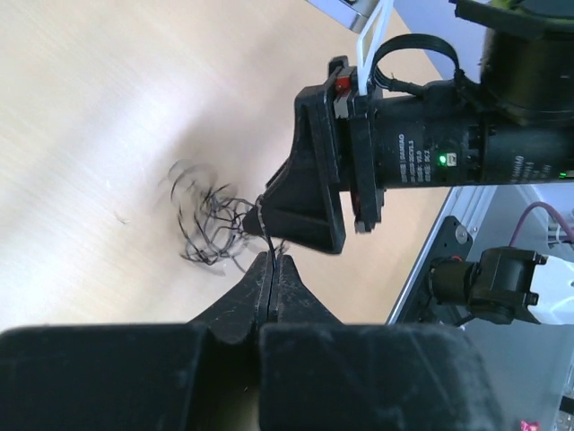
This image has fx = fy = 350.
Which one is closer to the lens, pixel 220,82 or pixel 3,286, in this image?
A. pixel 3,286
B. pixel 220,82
A. pixel 3,286
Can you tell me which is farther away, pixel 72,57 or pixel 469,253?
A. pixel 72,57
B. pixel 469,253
B. pixel 469,253
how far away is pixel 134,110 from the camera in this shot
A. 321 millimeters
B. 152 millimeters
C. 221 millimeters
A. 321 millimeters
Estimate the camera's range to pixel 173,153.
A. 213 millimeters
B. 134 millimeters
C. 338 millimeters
C. 338 millimeters
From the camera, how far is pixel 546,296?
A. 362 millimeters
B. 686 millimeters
A. 362 millimeters
